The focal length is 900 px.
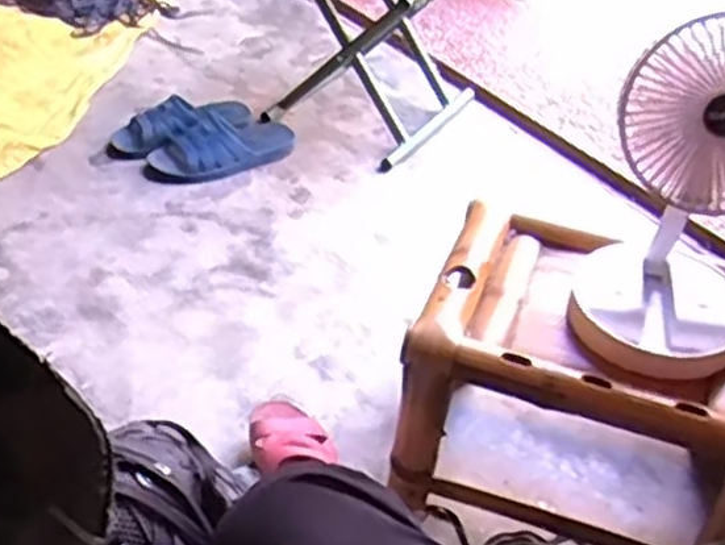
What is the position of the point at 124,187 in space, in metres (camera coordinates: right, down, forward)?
(-0.382, -0.136, 1.432)

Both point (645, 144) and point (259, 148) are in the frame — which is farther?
point (259, 148)

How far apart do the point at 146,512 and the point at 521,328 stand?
49.6 centimetres

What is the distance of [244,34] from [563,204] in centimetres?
78.0

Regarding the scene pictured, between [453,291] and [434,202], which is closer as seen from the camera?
[453,291]

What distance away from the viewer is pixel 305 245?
1351 millimetres

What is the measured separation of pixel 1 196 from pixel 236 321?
1.525ft

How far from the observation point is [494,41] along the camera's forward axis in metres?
1.96

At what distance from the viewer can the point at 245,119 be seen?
63.12 inches

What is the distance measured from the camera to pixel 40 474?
43.7 cm

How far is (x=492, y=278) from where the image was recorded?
0.94 m

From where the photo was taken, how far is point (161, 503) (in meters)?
0.49

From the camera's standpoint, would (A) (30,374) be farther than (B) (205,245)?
No

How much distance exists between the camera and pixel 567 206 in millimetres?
1522

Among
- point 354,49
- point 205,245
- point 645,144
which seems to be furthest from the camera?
point 354,49

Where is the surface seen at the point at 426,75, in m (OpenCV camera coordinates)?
(0.118, -0.363, 1.690)

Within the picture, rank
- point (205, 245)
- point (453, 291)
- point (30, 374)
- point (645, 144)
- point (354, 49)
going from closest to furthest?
1. point (30, 374)
2. point (645, 144)
3. point (453, 291)
4. point (205, 245)
5. point (354, 49)

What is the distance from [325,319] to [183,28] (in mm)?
927

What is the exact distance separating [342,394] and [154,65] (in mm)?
901

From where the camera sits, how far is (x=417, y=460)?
919 mm

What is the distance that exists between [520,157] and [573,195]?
0.13 m

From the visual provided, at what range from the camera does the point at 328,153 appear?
152.6 centimetres

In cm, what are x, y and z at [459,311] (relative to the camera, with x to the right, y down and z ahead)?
(9.4, 3.8, 87.8)
